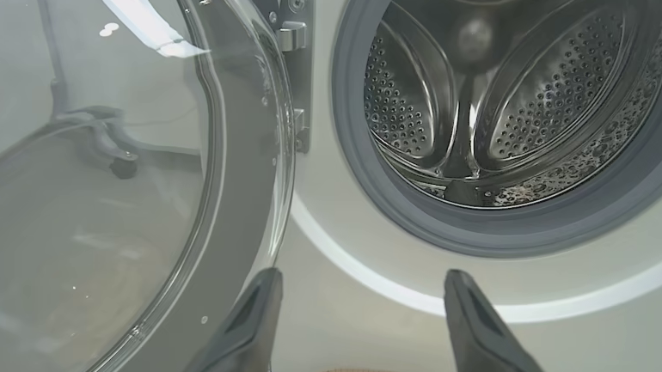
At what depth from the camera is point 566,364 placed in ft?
1.47

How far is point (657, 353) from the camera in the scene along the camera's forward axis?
1.370 feet

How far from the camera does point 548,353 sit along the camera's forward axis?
44.6cm

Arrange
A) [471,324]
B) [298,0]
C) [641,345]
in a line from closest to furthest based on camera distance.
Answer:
[471,324] < [298,0] < [641,345]

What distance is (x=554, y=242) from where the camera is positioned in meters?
0.40

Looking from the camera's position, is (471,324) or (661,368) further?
(661,368)

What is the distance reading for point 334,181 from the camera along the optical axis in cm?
41.6

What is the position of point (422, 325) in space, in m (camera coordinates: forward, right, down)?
(0.459, 0.103, 0.158)

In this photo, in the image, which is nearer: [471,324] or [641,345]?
[471,324]

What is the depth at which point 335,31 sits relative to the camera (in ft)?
1.14

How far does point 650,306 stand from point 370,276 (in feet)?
0.94

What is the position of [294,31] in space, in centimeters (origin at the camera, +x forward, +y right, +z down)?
(33.7, -2.8, -11.8)

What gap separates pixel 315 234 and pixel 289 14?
8.16 inches

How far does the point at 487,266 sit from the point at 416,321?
100 millimetres

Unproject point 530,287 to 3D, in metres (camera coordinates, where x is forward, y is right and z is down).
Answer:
(0.432, 0.214, 0.109)

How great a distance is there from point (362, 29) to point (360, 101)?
5.7cm

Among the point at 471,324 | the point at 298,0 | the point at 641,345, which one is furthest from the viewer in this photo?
the point at 641,345

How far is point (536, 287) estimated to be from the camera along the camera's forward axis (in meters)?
0.43

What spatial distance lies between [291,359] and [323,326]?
83mm

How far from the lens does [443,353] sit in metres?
0.48

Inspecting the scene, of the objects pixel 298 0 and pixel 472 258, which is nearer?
pixel 298 0

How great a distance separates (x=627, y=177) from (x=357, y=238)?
26.2 centimetres

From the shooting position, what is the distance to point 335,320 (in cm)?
48.0
